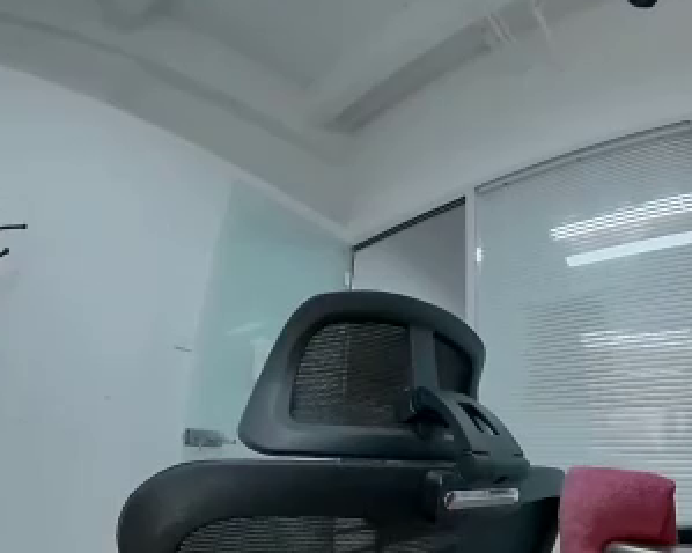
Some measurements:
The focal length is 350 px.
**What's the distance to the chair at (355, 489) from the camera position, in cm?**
21 cm

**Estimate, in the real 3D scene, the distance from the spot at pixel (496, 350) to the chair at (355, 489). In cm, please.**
133 cm

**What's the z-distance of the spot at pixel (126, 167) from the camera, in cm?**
166 cm

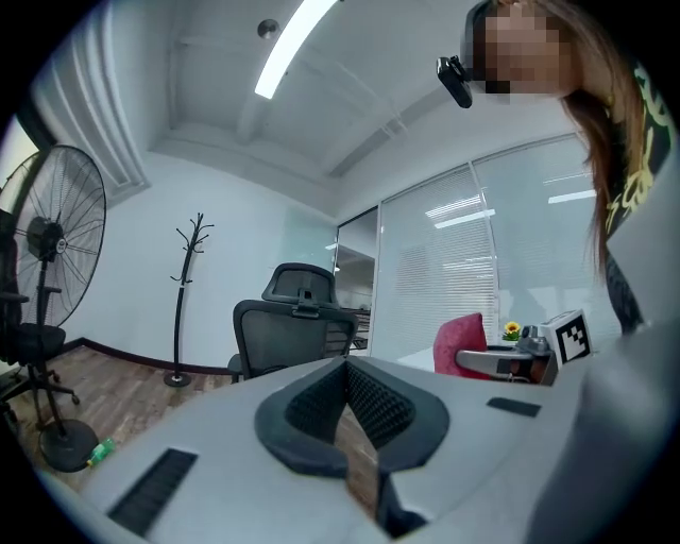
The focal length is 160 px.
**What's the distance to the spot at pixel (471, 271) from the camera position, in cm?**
101 cm

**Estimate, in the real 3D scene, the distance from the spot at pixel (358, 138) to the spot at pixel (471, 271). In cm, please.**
224 cm

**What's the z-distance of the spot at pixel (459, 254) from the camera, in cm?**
110 cm

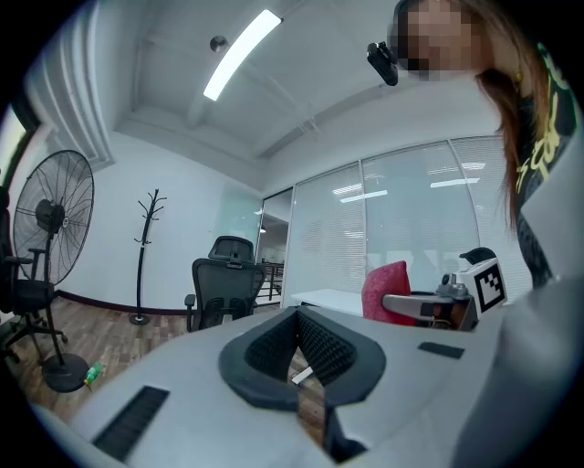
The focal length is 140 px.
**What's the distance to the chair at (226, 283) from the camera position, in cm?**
88 cm

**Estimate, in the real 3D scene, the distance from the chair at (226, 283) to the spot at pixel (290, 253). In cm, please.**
121 cm

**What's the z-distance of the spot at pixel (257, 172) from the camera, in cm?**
287 cm

